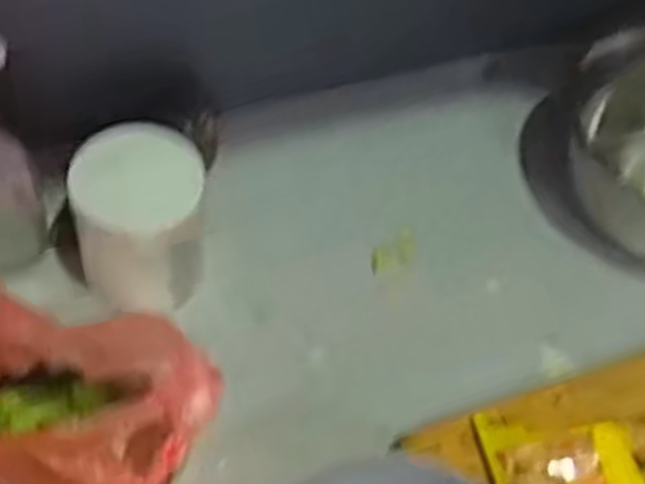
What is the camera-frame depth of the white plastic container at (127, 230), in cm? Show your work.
Opposite edges: (135, 122), (135, 311)
True size parallel to the image plane ≈ 12.9 cm
Apparent size = 311 - 122 = 189 px
Focal length ≈ 970 px
Distance from the camera = focal length · true size / apparent size = 970 · 12.9 / 189 = 66.2 cm
